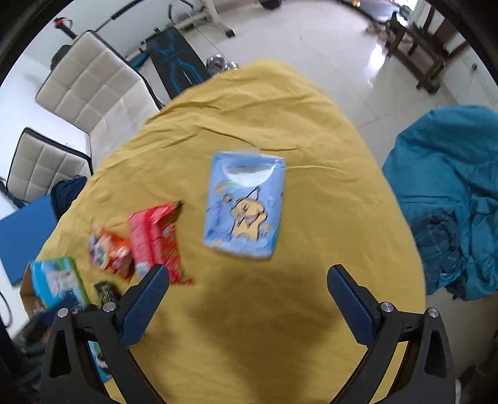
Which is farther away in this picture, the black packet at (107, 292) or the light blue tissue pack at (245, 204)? the black packet
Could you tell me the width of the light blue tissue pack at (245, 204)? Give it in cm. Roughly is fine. around 7 cm
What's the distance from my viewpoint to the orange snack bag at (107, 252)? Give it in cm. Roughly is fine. around 19 cm
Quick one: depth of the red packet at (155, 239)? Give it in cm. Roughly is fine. around 20 cm
